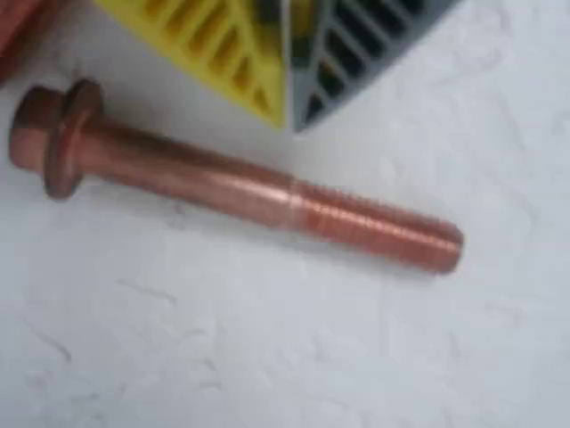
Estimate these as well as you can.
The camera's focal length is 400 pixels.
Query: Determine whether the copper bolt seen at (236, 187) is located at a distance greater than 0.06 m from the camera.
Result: Yes.
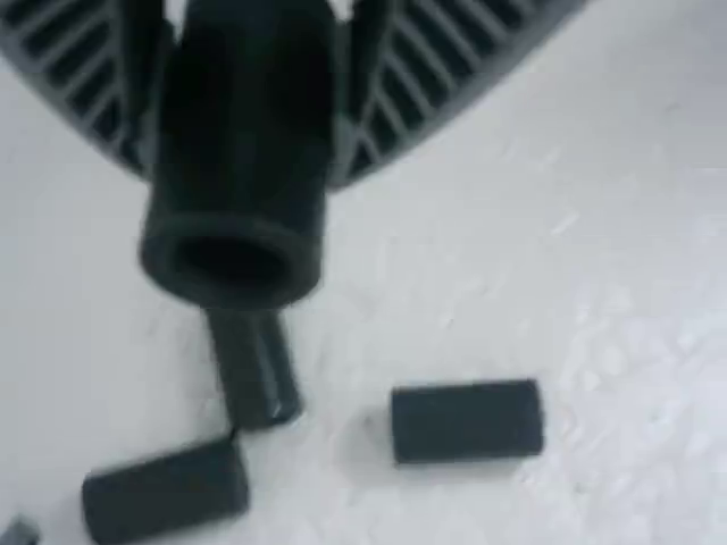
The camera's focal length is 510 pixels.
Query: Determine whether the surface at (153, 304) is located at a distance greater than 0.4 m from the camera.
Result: No.
